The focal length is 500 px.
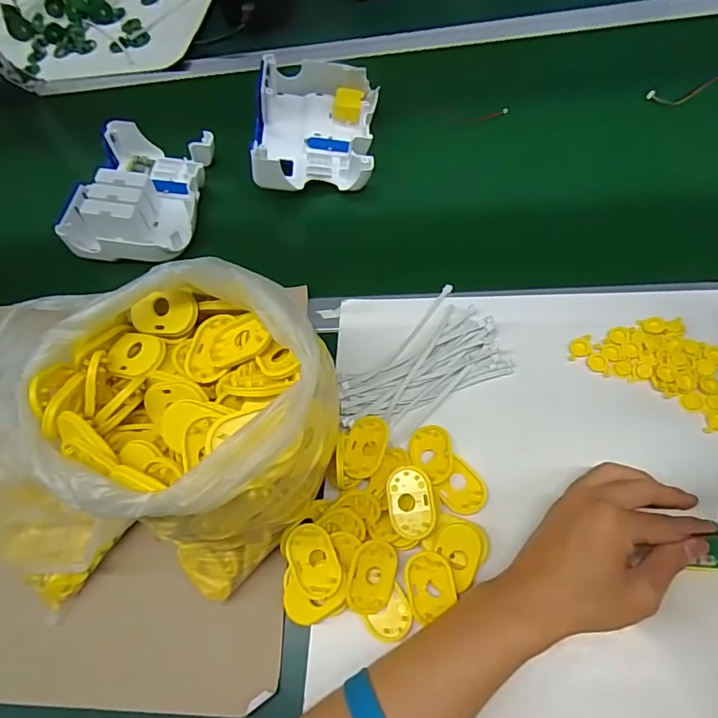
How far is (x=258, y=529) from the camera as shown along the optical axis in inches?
14.85

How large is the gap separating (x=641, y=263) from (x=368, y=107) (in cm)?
39.7

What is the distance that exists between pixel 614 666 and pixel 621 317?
286 millimetres

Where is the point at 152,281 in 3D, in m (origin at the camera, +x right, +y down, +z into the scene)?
(-0.139, -0.052, 0.334)

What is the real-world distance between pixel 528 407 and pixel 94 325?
0.360 metres

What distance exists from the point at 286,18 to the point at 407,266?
0.465 metres

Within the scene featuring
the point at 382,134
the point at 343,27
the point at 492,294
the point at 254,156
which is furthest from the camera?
the point at 343,27

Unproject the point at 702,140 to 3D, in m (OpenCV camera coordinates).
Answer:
(0.400, -0.255, 0.578)

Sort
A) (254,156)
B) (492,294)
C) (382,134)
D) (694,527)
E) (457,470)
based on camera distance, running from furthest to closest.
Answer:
(382,134) > (254,156) > (492,294) > (457,470) > (694,527)

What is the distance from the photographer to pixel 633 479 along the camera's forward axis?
0.378m

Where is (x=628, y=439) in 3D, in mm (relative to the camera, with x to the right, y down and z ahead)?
(229, 68, 422)

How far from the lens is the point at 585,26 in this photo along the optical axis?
68.5cm

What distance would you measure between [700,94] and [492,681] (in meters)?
0.645

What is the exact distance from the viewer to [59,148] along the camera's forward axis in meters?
0.864

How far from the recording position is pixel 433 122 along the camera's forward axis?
2.060ft

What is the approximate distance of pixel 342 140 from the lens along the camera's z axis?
62.1 centimetres

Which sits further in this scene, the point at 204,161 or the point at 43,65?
the point at 43,65

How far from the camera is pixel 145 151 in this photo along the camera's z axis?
2.134 feet

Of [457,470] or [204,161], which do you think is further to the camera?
[204,161]

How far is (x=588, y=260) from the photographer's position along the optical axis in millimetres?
656

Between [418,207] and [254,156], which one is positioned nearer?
[254,156]

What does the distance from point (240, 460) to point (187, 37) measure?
0.781 meters

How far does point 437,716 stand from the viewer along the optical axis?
0.299 m
